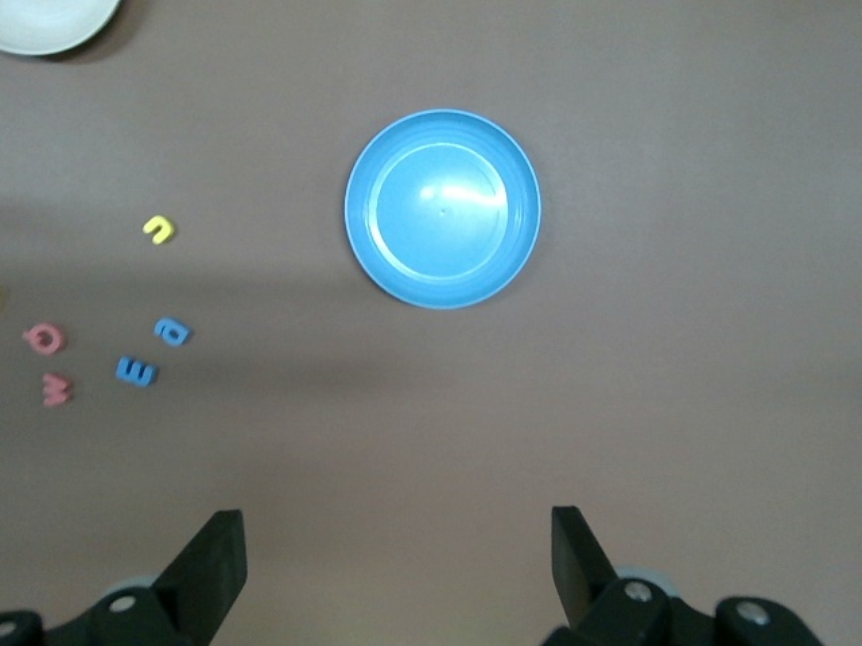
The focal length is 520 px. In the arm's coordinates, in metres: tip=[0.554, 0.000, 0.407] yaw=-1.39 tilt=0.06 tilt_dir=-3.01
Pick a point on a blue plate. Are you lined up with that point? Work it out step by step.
Blue plate: pixel (443, 207)
Where the gripper would land: (421, 313)
Error right in the image ≈ 0.025 m
Error up in the image ≈ 0.112 m
Image right, in the arm's axes = (cos(yaw), sin(yaw)) = (cos(-1.39), sin(-1.39)) = (0.180, -0.984)
Image up, in the arm's axes = (-sin(yaw), cos(yaw)) = (0.984, 0.180)
Move = error right × image right + error up × image up = 0.025 × (0.180, -0.984) + 0.112 × (0.984, 0.180) = (0.115, -0.004) m
Goal = tip + move = (0.554, 0.000) + (0.115, -0.004) = (0.669, -0.004) m
Length of the move = √(0.115² + (-0.004)²) = 0.115 m
Lined up (within 0.02 m)? 0.115 ≥ 0.02, so no
